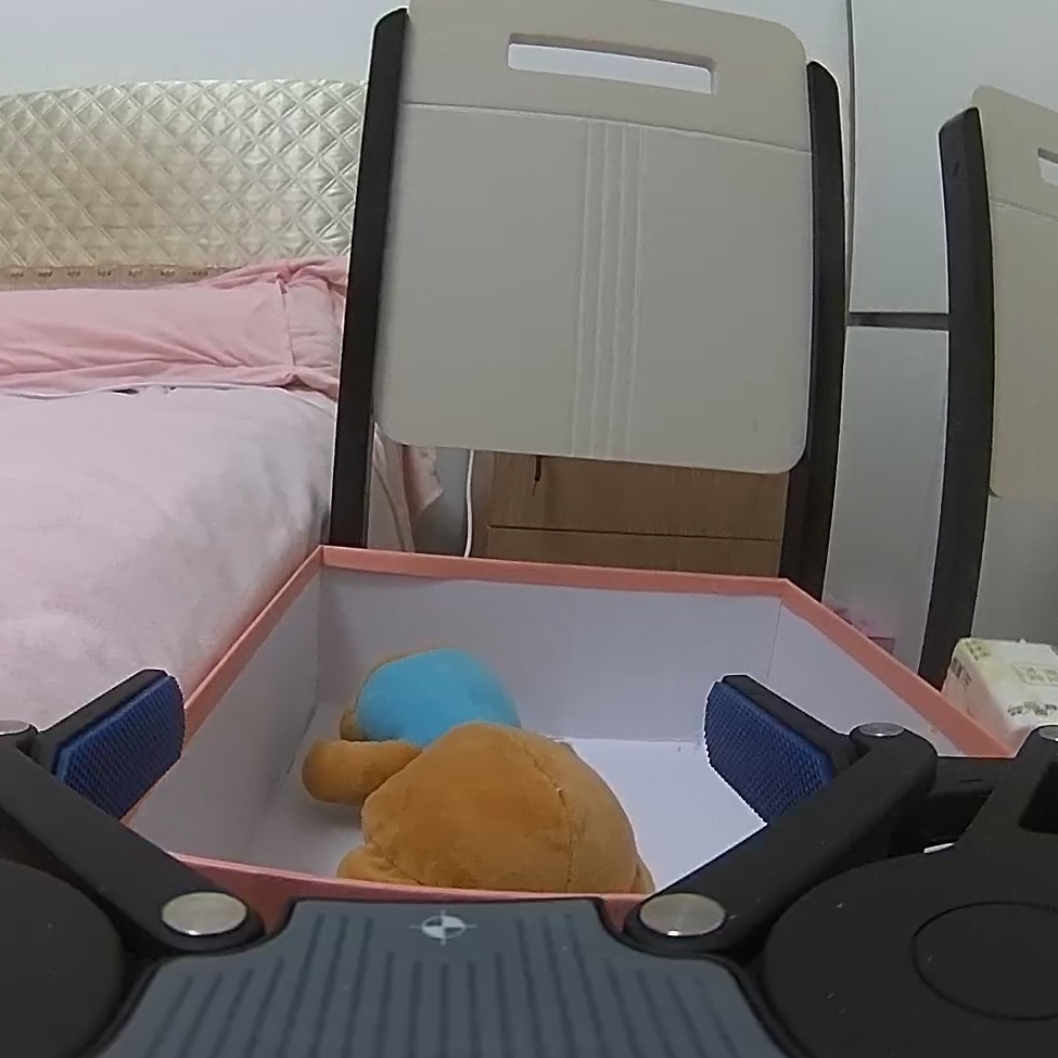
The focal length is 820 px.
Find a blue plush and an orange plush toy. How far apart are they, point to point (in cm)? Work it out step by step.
Blue plush: pixel (423, 695), depth ≈ 40.3 cm
Orange plush toy: pixel (464, 798), depth ≈ 30.5 cm
Gap across the image ≈ 2.5 cm
Depth gap = 40.3 - 30.5 = 9.8 cm
Total distance = √(gap across the image² + depth gap²) = √(2.5² + 9.8²) = 10.1 cm
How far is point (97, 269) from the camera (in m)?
1.241
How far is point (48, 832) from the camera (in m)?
0.070
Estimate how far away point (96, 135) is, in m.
1.221
